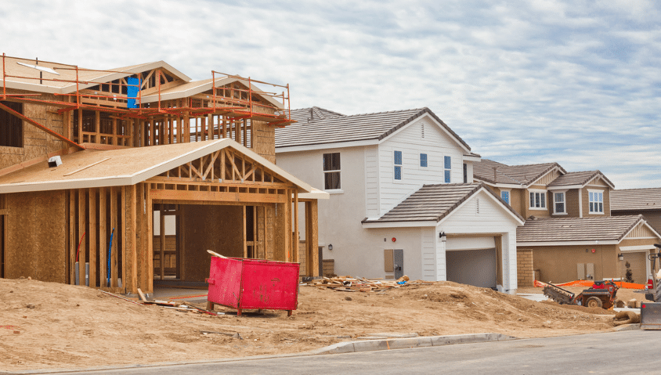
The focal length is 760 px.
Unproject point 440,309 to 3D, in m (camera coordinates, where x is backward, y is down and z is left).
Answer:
(-20.93, 3.37, -3.04)

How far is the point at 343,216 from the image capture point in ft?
104

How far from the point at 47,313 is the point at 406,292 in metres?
11.2

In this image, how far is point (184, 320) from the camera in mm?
16766

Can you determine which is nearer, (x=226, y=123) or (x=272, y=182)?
(x=272, y=182)

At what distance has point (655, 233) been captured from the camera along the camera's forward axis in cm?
4422

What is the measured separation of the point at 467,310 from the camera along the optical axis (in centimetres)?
2097

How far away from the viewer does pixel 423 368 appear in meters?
11.2

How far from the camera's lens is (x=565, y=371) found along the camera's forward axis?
34.7 feet

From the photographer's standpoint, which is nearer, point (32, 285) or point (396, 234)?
point (32, 285)

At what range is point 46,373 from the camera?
10.9 metres

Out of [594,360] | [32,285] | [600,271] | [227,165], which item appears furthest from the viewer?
[600,271]

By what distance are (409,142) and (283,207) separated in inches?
413

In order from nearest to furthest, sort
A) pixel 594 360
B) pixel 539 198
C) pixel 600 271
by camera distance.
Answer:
pixel 594 360, pixel 600 271, pixel 539 198

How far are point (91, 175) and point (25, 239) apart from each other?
334 cm

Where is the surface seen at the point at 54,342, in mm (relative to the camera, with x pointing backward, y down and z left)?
(-13450, 2717, 4834)

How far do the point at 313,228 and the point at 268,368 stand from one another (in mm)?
14789

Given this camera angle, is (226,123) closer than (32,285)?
No

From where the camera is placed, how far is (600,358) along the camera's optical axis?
12034 mm

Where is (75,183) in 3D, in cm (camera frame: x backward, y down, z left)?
(-1980, -10, 656)

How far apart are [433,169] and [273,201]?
495 inches

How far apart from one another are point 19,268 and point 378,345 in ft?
40.2

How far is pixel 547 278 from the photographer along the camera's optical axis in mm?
41292
